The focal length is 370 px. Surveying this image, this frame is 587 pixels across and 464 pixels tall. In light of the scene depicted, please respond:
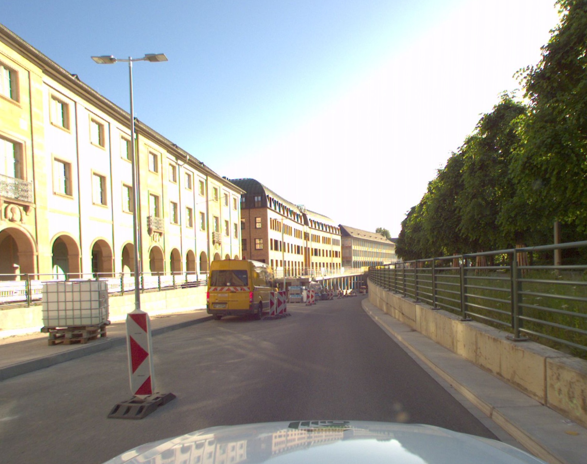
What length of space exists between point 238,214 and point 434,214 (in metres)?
34.3

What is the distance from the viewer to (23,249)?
20.9 meters

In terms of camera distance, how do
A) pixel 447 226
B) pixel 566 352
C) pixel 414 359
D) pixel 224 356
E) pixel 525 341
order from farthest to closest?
1. pixel 447 226
2. pixel 224 356
3. pixel 414 359
4. pixel 525 341
5. pixel 566 352

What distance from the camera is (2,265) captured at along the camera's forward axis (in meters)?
22.3

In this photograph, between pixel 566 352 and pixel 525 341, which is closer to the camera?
pixel 566 352

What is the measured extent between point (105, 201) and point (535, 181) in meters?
26.2

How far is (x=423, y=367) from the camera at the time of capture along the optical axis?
20.3 feet

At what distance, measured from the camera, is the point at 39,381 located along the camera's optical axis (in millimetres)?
5846

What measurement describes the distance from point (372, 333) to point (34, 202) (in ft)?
65.5

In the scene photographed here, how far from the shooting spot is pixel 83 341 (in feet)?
28.4

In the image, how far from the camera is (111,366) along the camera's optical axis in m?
6.81

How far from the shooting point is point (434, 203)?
105 ft

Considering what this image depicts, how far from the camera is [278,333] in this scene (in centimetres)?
1103

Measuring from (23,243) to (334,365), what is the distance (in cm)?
2069

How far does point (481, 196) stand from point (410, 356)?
15096 millimetres

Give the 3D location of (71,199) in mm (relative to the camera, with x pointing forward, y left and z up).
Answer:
(24352, 13552, 1860)

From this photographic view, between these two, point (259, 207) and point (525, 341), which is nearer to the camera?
point (525, 341)

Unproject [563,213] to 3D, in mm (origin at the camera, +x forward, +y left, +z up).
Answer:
(13929, -10361, 671)

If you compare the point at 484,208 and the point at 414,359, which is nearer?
the point at 414,359

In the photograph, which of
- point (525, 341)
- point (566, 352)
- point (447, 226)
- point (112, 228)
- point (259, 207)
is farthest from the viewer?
point (259, 207)

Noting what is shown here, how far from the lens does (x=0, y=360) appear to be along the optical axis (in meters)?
6.91

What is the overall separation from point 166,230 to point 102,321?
2735 cm

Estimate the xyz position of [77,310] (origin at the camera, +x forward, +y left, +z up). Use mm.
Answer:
(8807, 4967, -1823)
